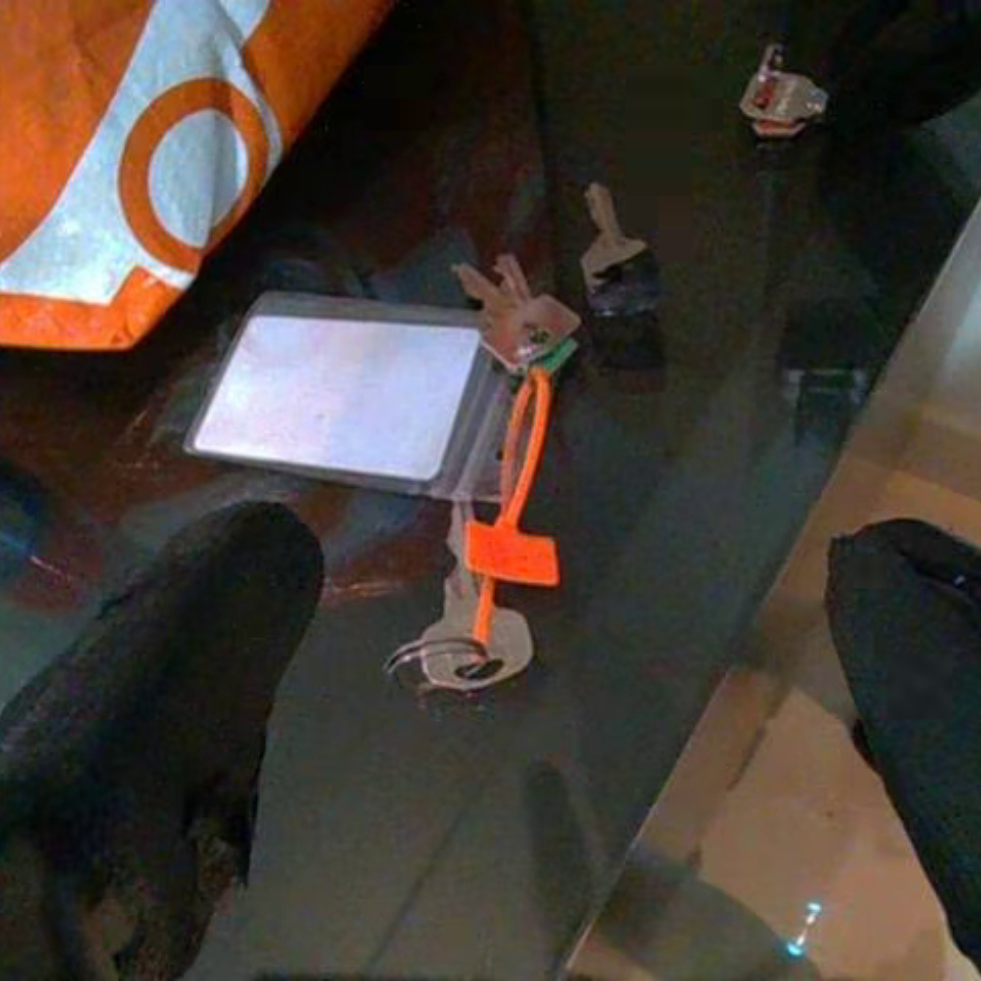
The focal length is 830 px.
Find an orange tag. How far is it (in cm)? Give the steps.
Position in the image: (501, 552)
Edge pixels: (467, 547), (556, 562)
Span in pixels = sqrt((556 - 467)^2 + (562 - 547)^2) = 90 px
True span: about 2.3 cm
Distance = focal length * true span / span in pixels = 830 * 2.3 / 90 = 21.2 cm
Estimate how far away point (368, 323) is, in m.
0.264
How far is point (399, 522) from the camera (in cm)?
23.3
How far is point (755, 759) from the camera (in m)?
0.722
